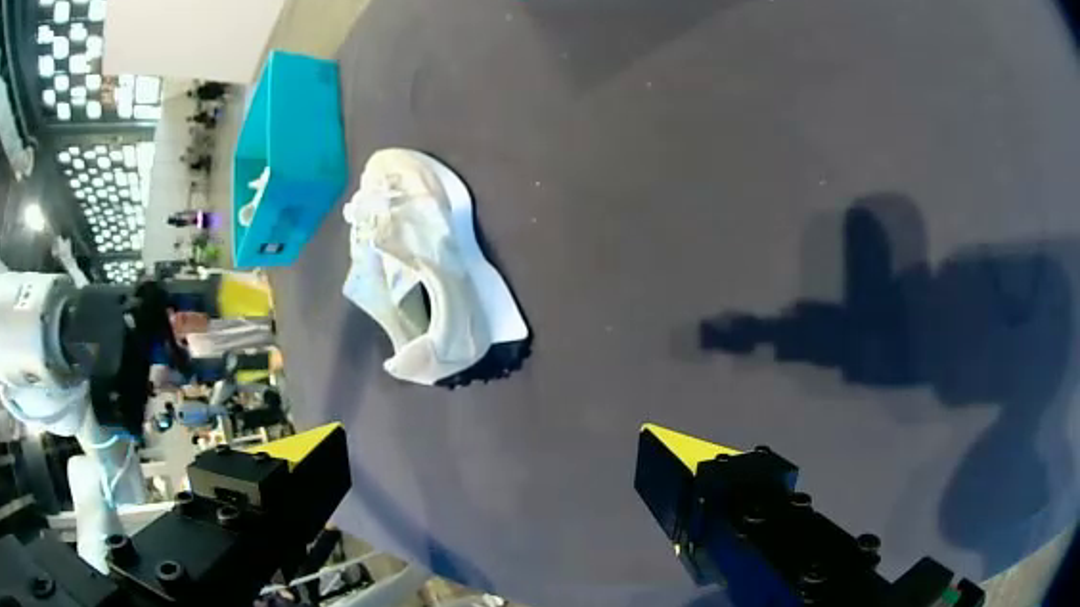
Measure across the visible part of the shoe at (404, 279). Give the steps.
Physical size: about 13.5 cm
Opposite edges: (353, 302), (479, 246)
Size in pixels = sqrt((479 - 353)^2 + (302 - 246)^2) = 138 px
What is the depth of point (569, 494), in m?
0.337
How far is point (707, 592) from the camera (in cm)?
23.1
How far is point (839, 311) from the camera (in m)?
0.182
